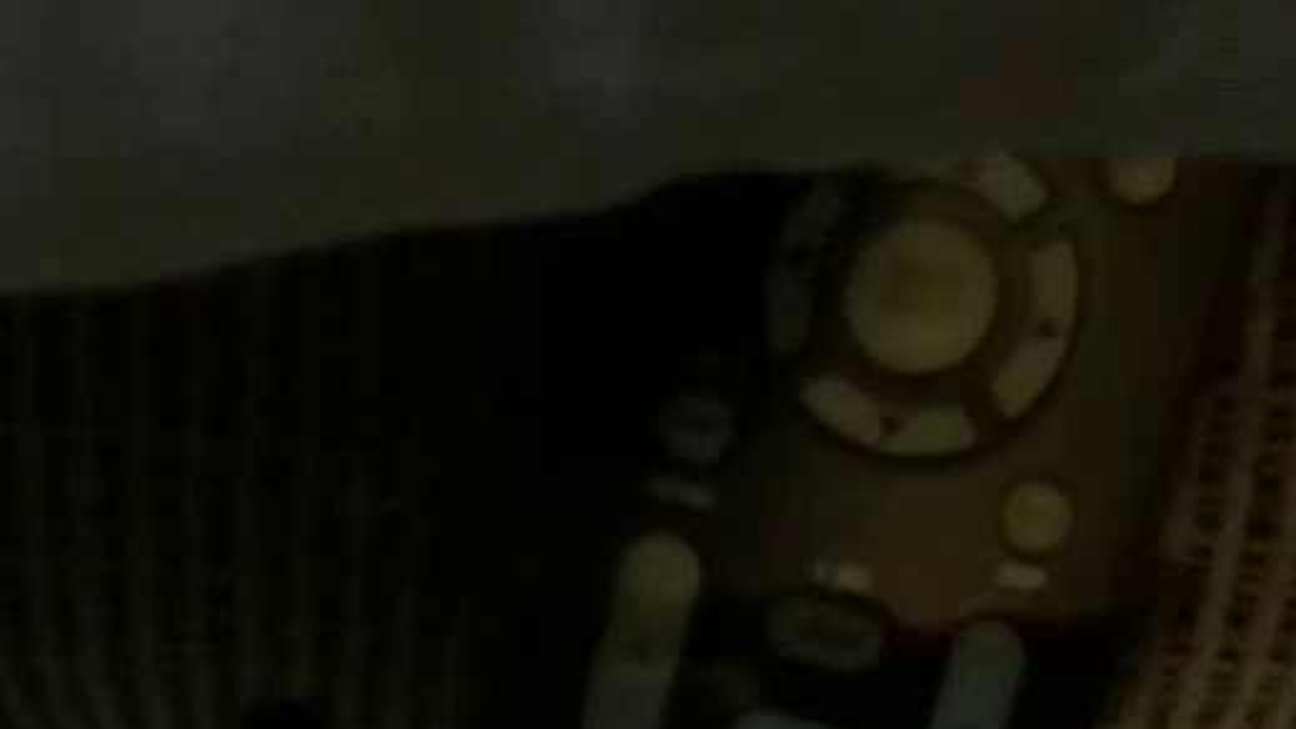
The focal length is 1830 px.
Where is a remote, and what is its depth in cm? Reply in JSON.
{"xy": [807, 665], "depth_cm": 14.5}
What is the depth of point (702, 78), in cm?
8.2
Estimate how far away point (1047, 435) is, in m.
0.144
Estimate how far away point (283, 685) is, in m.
0.184
